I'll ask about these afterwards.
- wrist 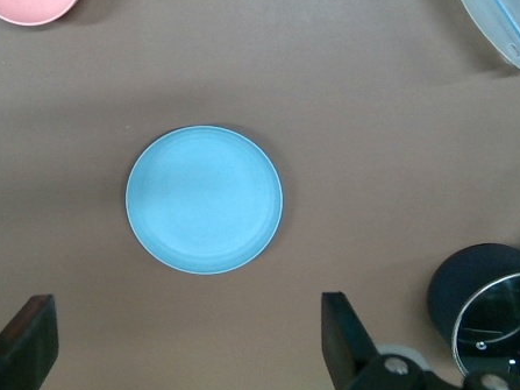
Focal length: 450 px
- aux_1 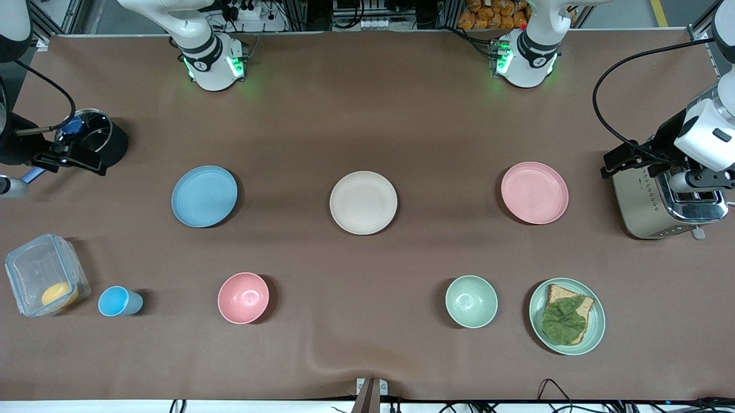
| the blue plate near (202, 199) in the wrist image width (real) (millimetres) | 204 |
